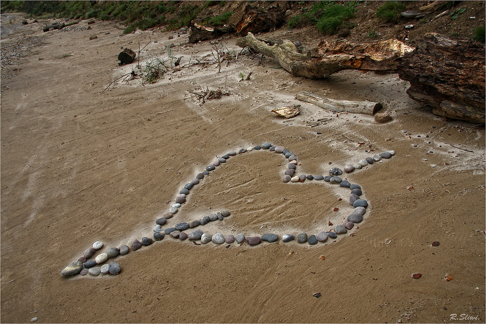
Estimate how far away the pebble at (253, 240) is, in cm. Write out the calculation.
Edge pixels: (245, 241), (261, 240)
True size ≈ 16.1 cm
Size in the image = √((261 − 245)² + (241 − 240)²) = 16 px
Focal length ≈ 330 px
Distance from the camera = focal length × true size / size in the image = 330 × 16.1 / 16 = 332.1 cm
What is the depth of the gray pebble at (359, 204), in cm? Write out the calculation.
Edge pixels: (353, 203), (367, 204)
True size ≈ 15.6 cm
Size in the image = √((367 − 353)² + (204 − 203)²) = 14 px
Distance from the camera = focal length × true size / size in the image = 330 × 15.6 / 14 = 367.7 cm
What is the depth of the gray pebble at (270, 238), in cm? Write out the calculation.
Edge pixels: (261, 236), (277, 239)
True size ≈ 16.6 cm
Size in the image = √((277 − 261)² + (239 − 236)²) = 16 px
Distance from the camera = focal length × true size / size in the image = 330 × 16.6 / 16 = 342.4 cm
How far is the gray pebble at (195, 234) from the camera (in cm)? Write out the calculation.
Edge pixels: (188, 234), (202, 234)
True size ≈ 14.4 cm
Size in the image = 202 − 188 = 14 px
Distance from the camera = focal length × true size / size in the image = 330 × 14.4 / 14 = 339.4 cm
